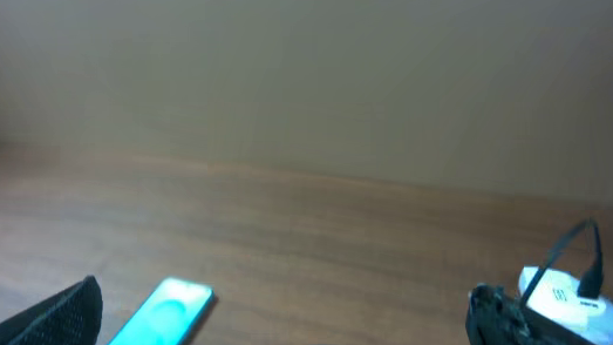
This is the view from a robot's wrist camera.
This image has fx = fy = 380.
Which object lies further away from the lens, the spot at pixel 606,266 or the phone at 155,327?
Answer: the spot at pixel 606,266
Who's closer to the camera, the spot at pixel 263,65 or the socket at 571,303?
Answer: the socket at 571,303
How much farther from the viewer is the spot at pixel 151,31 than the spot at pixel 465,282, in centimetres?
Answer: 20.6 centimeters
